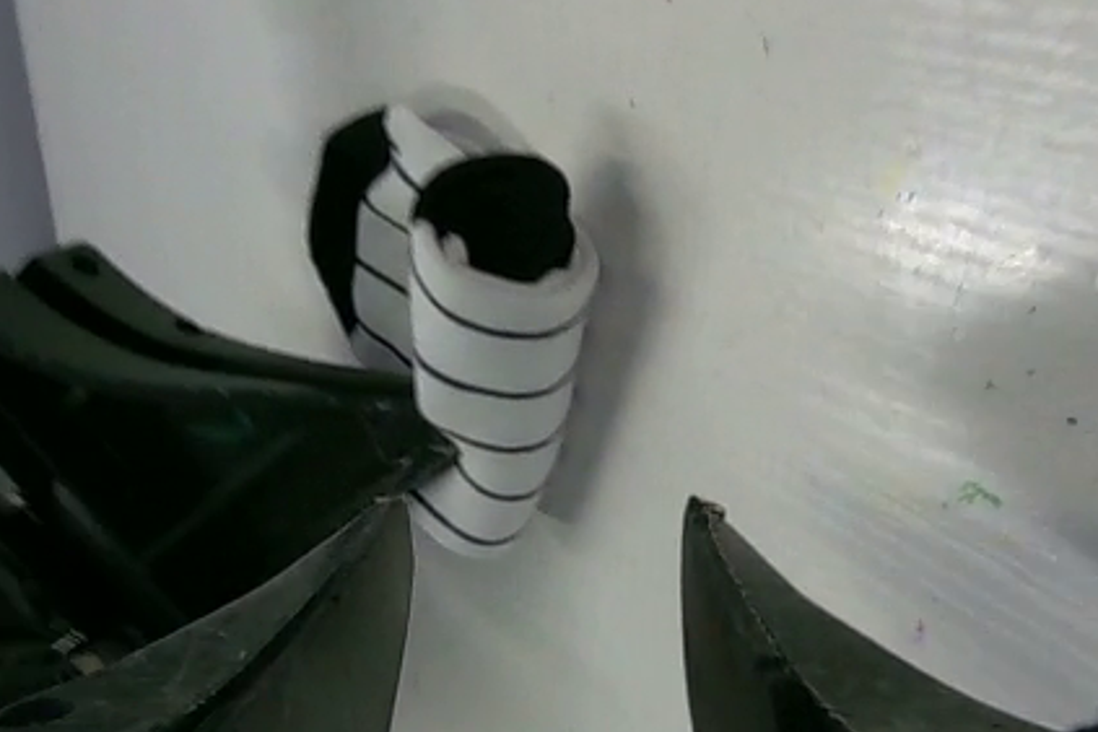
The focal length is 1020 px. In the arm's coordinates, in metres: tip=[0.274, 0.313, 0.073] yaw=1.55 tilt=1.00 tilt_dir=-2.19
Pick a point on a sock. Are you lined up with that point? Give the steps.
Sock: at (489, 320)
Where the gripper would land if it went straight down: (818, 431)
Gap right in the picture ≈ -0.052 m
Gap up in the picture ≈ 0.015 m
Picture right, in the arm's axes = (cos(yaw), sin(yaw)) = (cos(1.55), sin(1.55)) = (0.021, 1.000)
Picture up, in the arm's axes = (-sin(yaw), cos(yaw)) = (-1.000, 0.021)
Move = gap right × picture right + gap up × picture up = -0.052 × (0.021, 1.000) + 0.015 × (-1.000, 0.021) = (-0.016, -0.052) m
Goal = tip + move = (0.274, 0.313) + (-0.016, -0.052) = (0.258, 0.261) m
Distance to move = √((-0.016)² + (-0.052)²) = 0.054 m
Lined up (within 0.02 m)? 0.054 ≥ 0.02, so no
